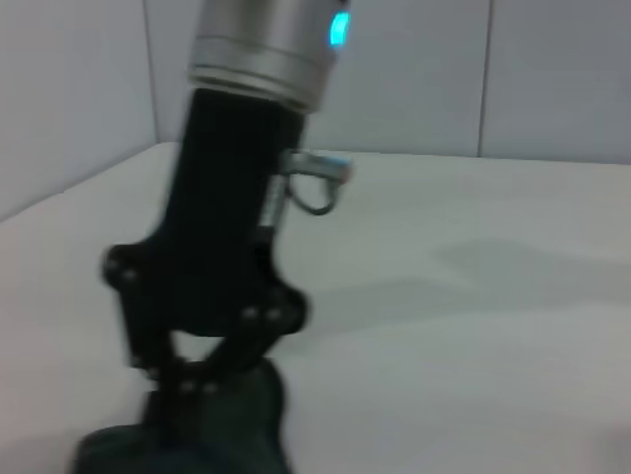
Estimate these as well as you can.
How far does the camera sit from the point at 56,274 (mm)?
584
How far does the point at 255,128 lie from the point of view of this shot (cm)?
31.8
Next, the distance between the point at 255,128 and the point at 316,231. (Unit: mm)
359
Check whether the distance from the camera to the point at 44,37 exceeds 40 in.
No.
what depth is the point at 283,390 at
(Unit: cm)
42.4
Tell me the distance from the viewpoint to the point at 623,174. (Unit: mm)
829
